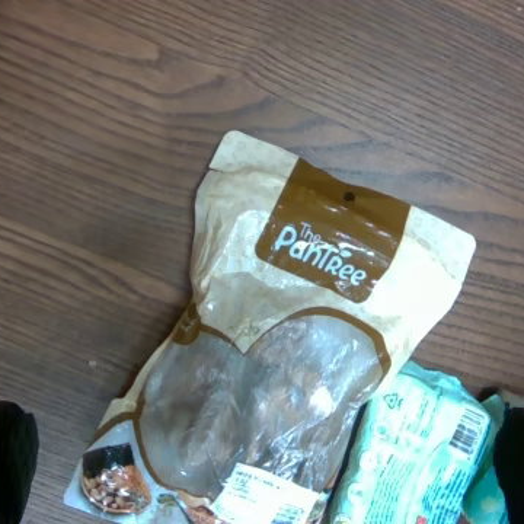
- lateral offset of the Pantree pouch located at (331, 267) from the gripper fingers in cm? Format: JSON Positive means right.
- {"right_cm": 3.9}
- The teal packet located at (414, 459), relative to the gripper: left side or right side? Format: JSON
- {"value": "right"}
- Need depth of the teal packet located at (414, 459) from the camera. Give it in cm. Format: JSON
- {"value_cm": 27.0}
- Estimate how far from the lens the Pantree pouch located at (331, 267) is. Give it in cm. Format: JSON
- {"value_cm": 25.2}
